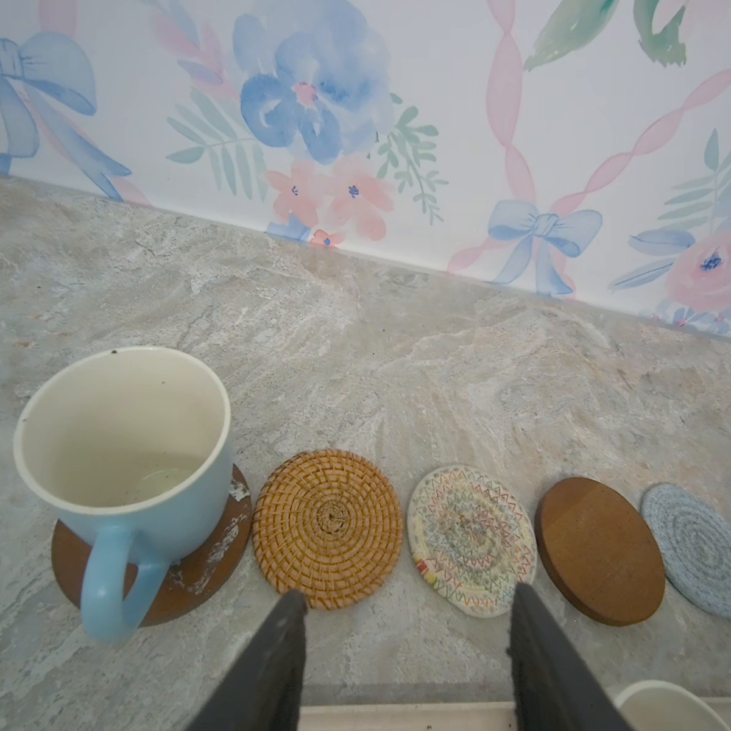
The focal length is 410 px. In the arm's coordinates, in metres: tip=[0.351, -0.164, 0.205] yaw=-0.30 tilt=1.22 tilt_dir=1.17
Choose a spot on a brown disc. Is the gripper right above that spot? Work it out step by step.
Brown disc: pixel (200, 569)
Where the gripper would land: (309, 711)
Offset right in the picture ~ -0.076 m
Offset up in the picture ~ 0.062 m
Picture right, in the arm's axes = (cos(yaw), sin(yaw)) = (cos(-0.30), sin(-0.30)) = (0.955, -0.296)
Picture up, in the arm's axes = (-sin(yaw), cos(yaw)) = (0.296, 0.955)
Move = offset right * picture right + offset up * picture up = -0.076 * (0.955, -0.296) + 0.062 * (0.296, 0.955) = (-0.054, 0.082) m
New position = tip + move = (0.351, -0.164) + (-0.054, 0.082) = (0.297, -0.082) m
Length of the move = sqrt((-0.054)**2 + 0.082**2) = 0.098 m
Lined up (within 0.02 m)? 0.098 >= 0.02, so no
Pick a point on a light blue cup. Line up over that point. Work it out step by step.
Light blue cup: pixel (122, 443)
Where the gripper would land: (309, 711)
Offset right in the picture ~ -0.127 m
Offset up in the picture ~ 0.107 m
Picture right, in the arm's axes = (cos(yaw), sin(yaw)) = (cos(-0.30), sin(-0.30)) = (0.955, -0.296)
Picture up, in the arm's axes = (-sin(yaw), cos(yaw)) = (0.296, 0.955)
Move = offset right * picture right + offset up * picture up = -0.127 * (0.955, -0.296) + 0.107 * (0.296, 0.955) = (-0.090, 0.140) m
New position = tip + move = (0.351, -0.164) + (-0.090, 0.140) = (0.261, -0.024) m
Length of the move = sqrt((-0.090)**2 + 0.140**2) = 0.166 m
Lined up before moving (within 0.02 m)? 0.166 >= 0.02, so no
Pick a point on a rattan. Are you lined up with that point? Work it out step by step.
Rattan: pixel (329, 525)
Where the gripper would land: (309, 711)
Offset right in the picture ~ -0.001 m
Offset up in the picture ~ 0.097 m
Picture right, in the arm's axes = (cos(yaw), sin(yaw)) = (cos(-0.30), sin(-0.30)) = (0.955, -0.296)
Picture up, in the arm's axes = (-sin(yaw), cos(yaw)) = (0.296, 0.955)
Move = offset right * picture right + offset up * picture up = -0.001 * (0.955, -0.296) + 0.097 * (0.296, 0.955) = (0.028, 0.093) m
New position = tip + move = (0.351, -0.164) + (0.028, 0.093) = (0.379, -0.071) m
Length of the move = sqrt(0.028**2 + 0.093**2) = 0.097 m
Lined up (within 0.02 m)? 0.097 >= 0.02, so no
